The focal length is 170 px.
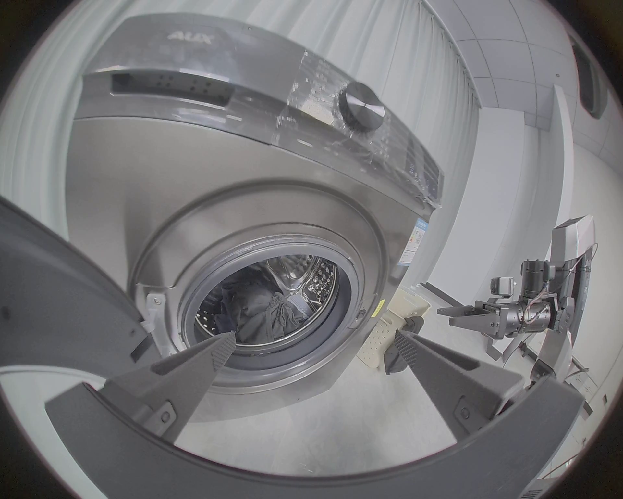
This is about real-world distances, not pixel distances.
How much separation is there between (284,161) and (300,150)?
0.067 ft

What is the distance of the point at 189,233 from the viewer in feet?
0.482

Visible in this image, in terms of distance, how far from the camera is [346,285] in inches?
12.16

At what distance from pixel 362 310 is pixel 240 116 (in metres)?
0.397

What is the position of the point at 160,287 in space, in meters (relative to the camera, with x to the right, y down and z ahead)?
(-0.173, 0.044, 0.152)

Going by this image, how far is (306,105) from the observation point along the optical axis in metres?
0.127

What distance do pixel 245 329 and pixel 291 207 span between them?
0.336 m

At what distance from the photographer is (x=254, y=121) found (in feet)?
0.397

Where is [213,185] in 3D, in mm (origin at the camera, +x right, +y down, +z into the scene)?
(-88, -58, 133)

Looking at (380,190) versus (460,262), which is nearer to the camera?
(380,190)

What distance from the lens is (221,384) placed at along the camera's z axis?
0.854 ft

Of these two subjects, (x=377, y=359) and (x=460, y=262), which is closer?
(x=377, y=359)

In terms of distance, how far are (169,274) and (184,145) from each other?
134 mm

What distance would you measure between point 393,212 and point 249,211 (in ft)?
0.726

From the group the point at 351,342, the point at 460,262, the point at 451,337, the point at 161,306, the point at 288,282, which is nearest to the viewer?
the point at 161,306

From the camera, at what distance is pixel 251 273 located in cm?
52.7

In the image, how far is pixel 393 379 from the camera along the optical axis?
0.670m

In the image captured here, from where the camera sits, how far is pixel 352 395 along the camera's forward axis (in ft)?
1.853

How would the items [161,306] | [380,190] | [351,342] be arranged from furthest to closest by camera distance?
[351,342], [380,190], [161,306]

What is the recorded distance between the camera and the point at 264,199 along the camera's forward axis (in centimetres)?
16.9

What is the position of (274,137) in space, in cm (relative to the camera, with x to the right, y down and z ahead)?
(-3.4, -10.2, 13.6)

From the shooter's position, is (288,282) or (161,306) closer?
(161,306)

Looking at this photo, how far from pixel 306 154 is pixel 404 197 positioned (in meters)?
0.188
